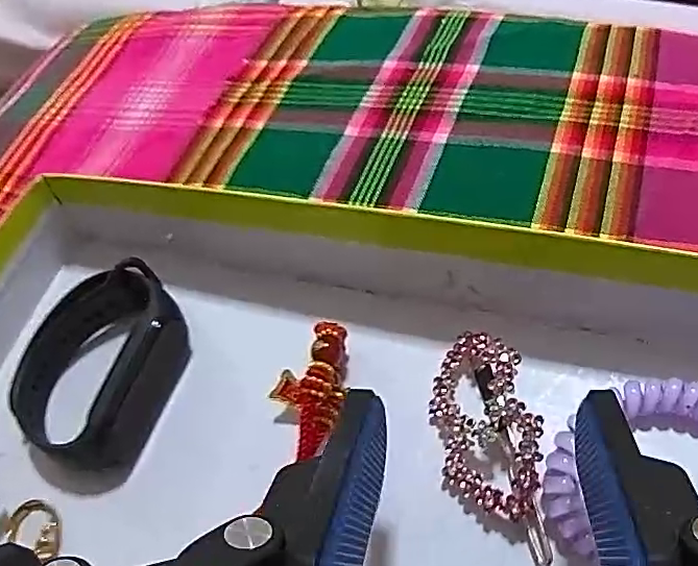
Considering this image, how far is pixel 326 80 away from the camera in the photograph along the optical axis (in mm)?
254

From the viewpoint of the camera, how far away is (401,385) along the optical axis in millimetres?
165

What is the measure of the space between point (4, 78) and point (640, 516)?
2.103 ft

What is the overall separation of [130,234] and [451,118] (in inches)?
4.72

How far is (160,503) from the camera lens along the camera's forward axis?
0.164 meters

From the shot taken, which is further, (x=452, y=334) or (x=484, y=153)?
(x=484, y=153)

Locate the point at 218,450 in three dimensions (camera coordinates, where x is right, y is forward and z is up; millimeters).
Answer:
(-36, 169, -45)

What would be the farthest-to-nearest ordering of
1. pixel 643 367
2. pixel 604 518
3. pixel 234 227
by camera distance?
pixel 234 227 > pixel 643 367 > pixel 604 518

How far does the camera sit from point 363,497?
0.333 ft

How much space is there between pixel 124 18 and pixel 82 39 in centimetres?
2.9

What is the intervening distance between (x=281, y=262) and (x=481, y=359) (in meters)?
0.066

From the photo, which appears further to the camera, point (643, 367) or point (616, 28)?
point (616, 28)

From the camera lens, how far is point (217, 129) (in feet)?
0.842

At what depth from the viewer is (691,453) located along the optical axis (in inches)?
5.18

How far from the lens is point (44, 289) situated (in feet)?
0.749

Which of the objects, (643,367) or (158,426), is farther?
(158,426)

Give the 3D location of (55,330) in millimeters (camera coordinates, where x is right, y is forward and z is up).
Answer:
(-97, 195, -16)

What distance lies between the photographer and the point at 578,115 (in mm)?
206

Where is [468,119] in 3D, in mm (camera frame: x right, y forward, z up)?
(41, 219, 58)

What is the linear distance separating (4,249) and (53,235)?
0.023 metres

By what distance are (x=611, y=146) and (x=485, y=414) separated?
10.3 centimetres

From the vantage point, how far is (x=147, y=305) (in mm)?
182

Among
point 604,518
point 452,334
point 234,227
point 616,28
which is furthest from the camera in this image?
point 616,28
